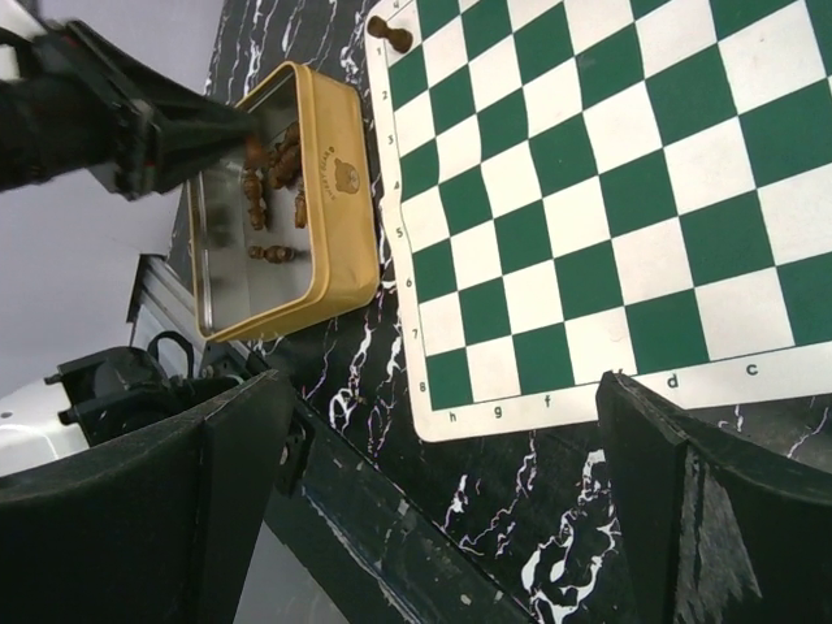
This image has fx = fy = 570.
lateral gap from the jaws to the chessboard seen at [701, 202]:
right by 12.1 cm
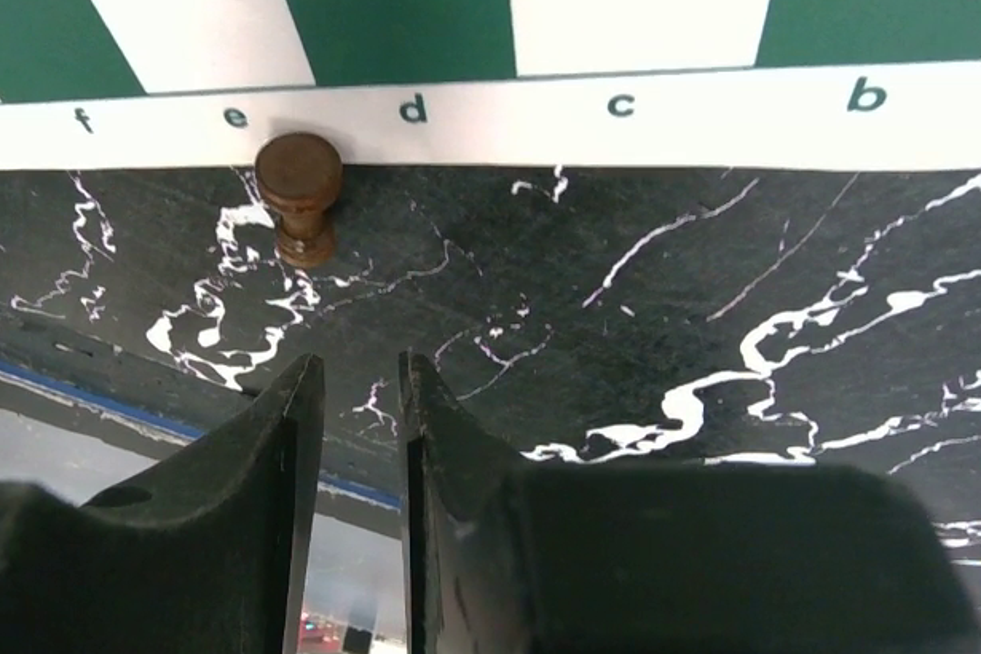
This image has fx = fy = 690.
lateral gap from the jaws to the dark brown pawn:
left by 1.1 cm
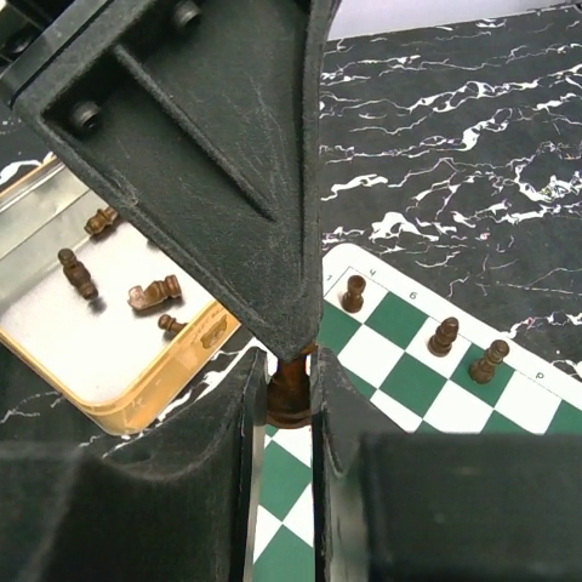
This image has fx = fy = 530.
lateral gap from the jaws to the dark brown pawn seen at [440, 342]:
right by 9.8 cm
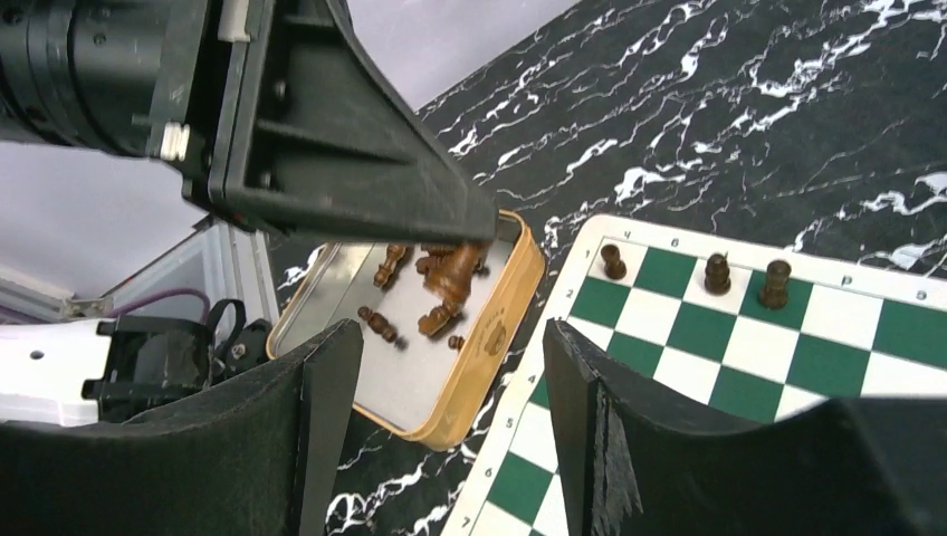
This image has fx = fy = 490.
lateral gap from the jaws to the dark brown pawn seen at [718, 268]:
right by 16.9 cm
